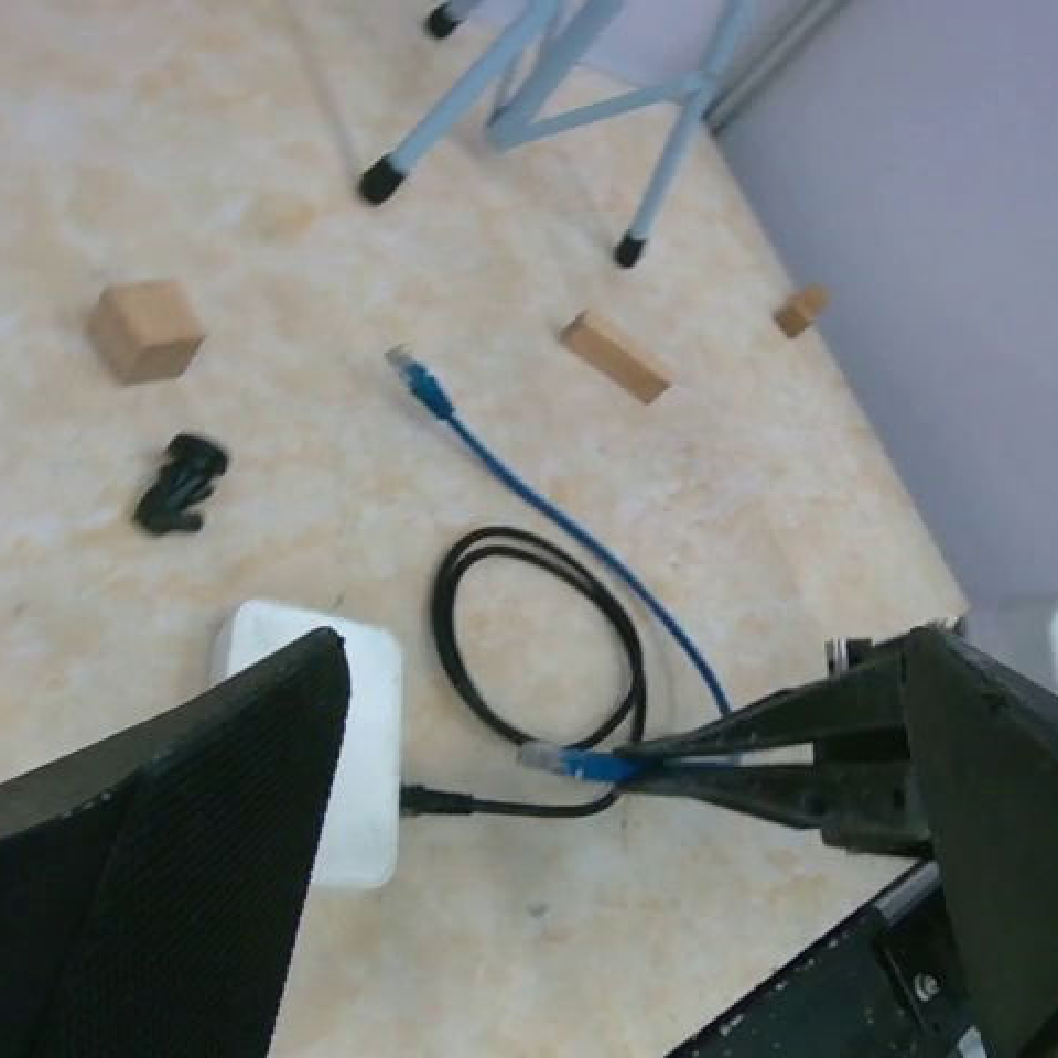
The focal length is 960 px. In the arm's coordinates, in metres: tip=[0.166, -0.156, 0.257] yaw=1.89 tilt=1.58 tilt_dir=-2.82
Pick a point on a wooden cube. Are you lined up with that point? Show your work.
Wooden cube: pixel (146, 333)
Where the gripper would land if lowered vertically: (140, 992)
Gap right in the image ≈ -0.082 m
Gap up in the image ≈ 0.222 m
Image right, in the arm's axes = (cos(yaw), sin(yaw)) = (cos(1.89), sin(1.89)) = (-0.314, 0.949)
Image up, in the arm's axes = (-sin(yaw), cos(yaw)) = (-0.949, -0.314)
Move = gap right × image right + gap up × image up = -0.082 × (-0.314, 0.949) + 0.222 × (-0.949, -0.314) = (-0.185, -0.148) m
Target = tip + move = (0.166, -0.156) + (-0.185, -0.148) = (-0.019, -0.304) m
Length of the move = √((-0.185)² + (-0.148)²) = 0.237 m
Lined up (within 0.02 m)? 0.237 ≥ 0.02, so no
